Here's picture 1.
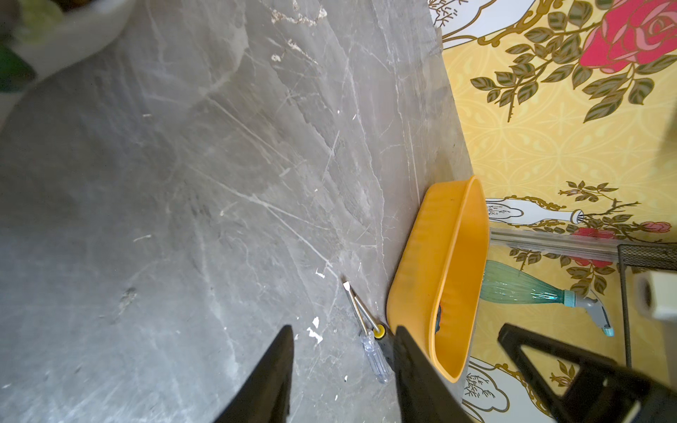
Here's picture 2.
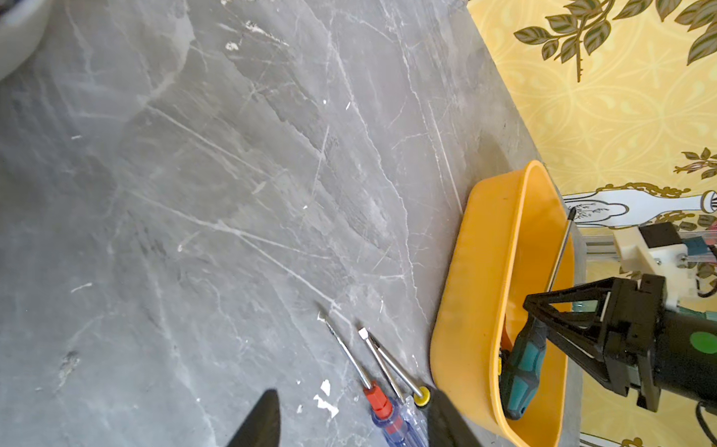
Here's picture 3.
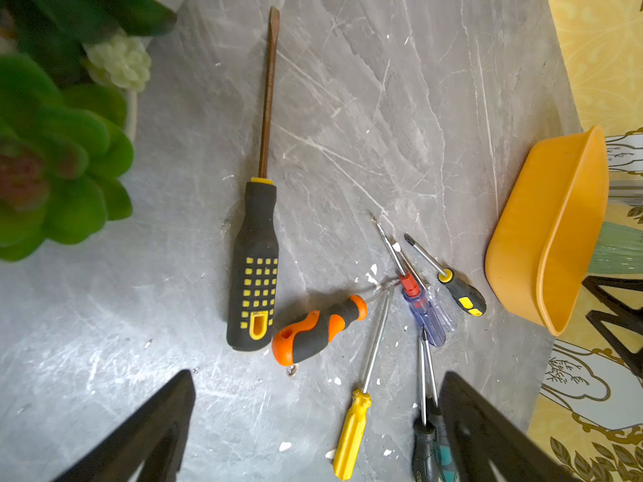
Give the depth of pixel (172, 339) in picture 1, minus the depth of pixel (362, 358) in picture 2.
-113 millimeters

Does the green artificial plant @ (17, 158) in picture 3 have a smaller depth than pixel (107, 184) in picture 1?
Yes

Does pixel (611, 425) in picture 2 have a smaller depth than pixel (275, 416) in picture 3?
No

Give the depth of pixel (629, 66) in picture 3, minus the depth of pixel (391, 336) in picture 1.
161 millimeters

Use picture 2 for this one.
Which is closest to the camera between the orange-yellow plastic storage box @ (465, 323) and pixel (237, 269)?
Pixel (237, 269)

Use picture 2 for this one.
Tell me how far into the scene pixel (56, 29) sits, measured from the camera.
Around 134 millimeters

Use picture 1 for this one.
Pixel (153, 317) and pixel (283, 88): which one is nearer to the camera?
Pixel (153, 317)

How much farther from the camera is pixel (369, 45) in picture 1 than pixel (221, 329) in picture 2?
77 millimeters

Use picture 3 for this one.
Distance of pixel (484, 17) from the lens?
Around 290 millimeters

